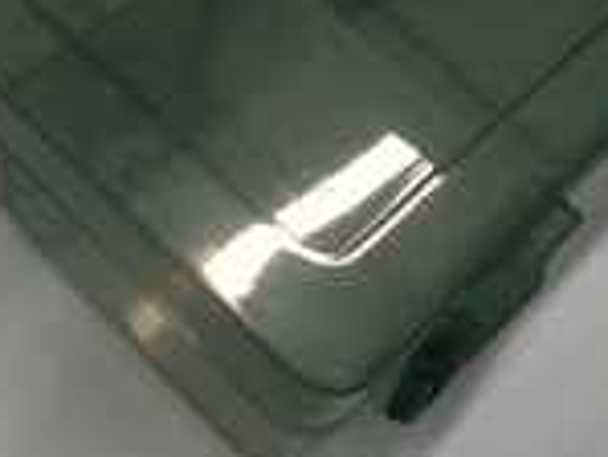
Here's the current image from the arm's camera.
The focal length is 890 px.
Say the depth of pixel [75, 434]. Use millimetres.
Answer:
About 143 millimetres
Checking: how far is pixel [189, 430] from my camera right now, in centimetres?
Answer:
About 14.8 centimetres
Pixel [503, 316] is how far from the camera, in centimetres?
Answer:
About 14.2 centimetres
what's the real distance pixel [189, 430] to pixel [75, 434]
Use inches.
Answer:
About 0.8 inches
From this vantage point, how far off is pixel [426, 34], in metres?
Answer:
About 0.199 metres
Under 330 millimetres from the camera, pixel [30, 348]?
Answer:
Yes
